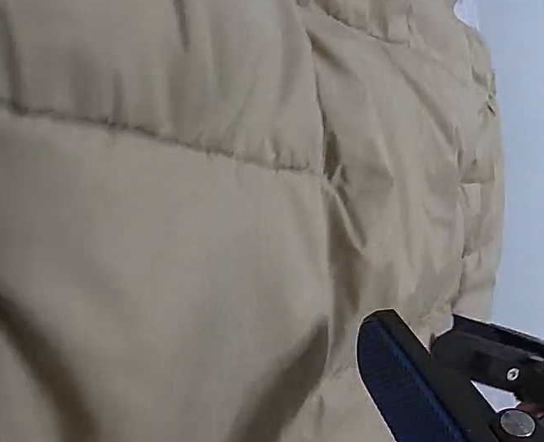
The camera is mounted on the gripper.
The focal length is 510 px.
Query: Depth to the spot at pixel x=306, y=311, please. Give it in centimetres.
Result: Around 12cm.
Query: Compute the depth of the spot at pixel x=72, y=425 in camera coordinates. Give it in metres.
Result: Roughly 0.07m from the viewpoint.
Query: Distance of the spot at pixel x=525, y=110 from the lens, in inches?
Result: I'd estimate 58in.
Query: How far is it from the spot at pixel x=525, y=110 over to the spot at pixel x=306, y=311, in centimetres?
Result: It comes to 161cm.
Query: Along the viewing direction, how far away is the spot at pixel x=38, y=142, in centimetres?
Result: About 6cm from the camera.
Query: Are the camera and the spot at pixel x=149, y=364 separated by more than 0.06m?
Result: yes
